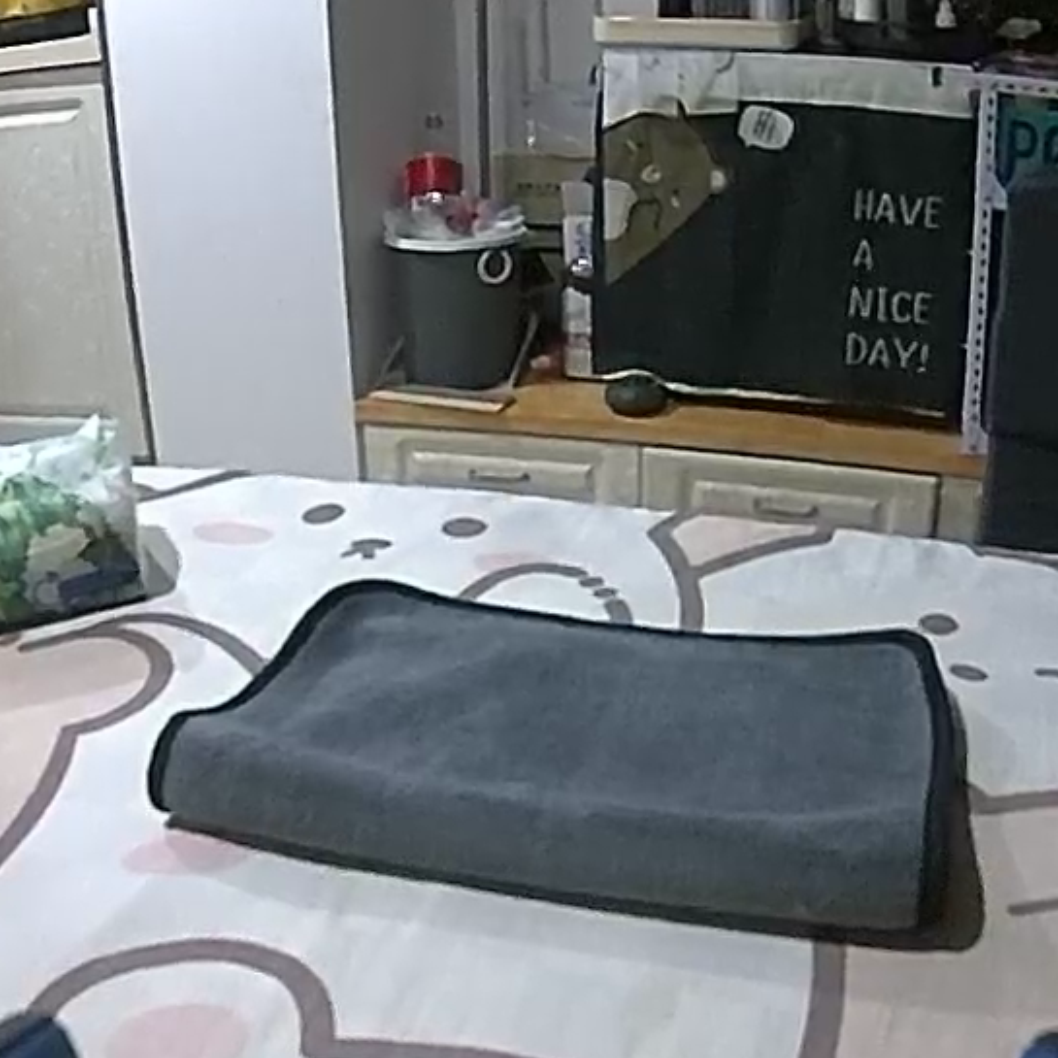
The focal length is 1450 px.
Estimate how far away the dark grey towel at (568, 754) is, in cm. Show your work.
Physical span ~ 30.6 cm
Endpoints: (181, 717), (962, 792)
Span in the image = sqrt((962 - 181)**2 + (792 - 717)**2) = 785 px
Distance from the camera = focal length * physical span / span in the image = 1450 * 30.6 / 785 = 56.5 cm
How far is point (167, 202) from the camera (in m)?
2.396
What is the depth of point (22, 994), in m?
0.475
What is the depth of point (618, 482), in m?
2.411
